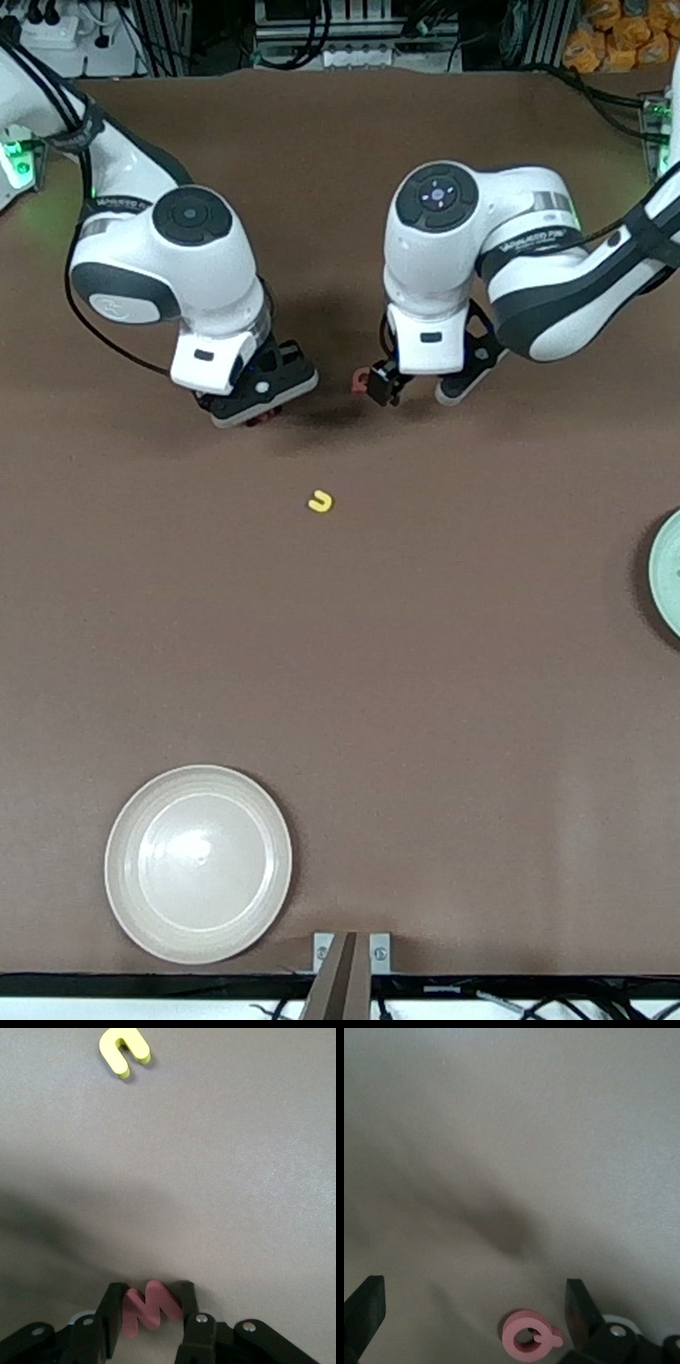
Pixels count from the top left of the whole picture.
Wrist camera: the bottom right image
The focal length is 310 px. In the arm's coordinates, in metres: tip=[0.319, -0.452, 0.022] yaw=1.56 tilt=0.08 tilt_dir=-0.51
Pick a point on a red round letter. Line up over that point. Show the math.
Red round letter: at (529, 1337)
Where the gripper would land: (481, 1266)
Gap right in the picture ≈ 0.032 m
Gap up in the picture ≈ -0.050 m
Picture right, in the arm's axes = (cos(yaw), sin(yaw)) = (cos(1.56), sin(1.56)) = (0.011, 1.000)
Picture up, in the arm's axes = (-sin(yaw), cos(yaw)) = (-1.000, 0.011)
Move = gap right · picture right + gap up · picture up = 0.032 · (0.011, 1.000) + (-0.050) · (-1.000, 0.011) = (0.050, 0.031) m
Goal = tip + move = (0.319, -0.452) + (0.050, 0.031) = (0.369, -0.421) m
Length of the move = √(0.050² + 0.031²) = 0.059 m
Lined up already (within 0.02 m)? 0.059 ≥ 0.02, so no
